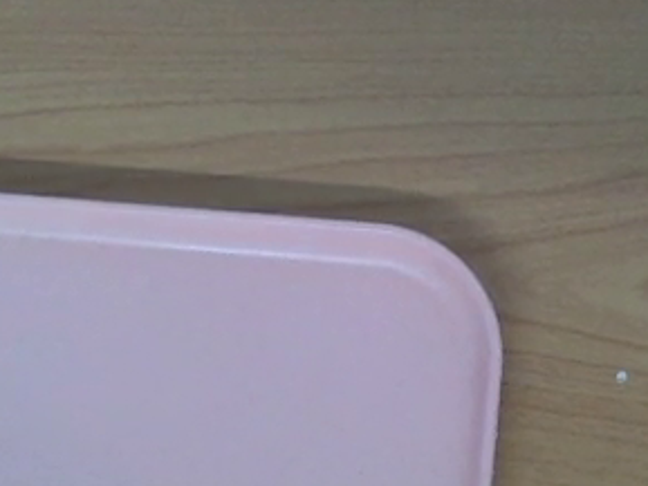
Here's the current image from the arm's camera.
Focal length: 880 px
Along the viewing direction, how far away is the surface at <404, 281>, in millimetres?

237

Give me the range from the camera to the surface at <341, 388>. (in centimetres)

23.3

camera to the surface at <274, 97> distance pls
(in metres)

0.260

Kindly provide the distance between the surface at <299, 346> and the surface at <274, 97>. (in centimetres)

7.4

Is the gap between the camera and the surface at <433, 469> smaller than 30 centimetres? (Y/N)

Y

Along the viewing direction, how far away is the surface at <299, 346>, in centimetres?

23.7

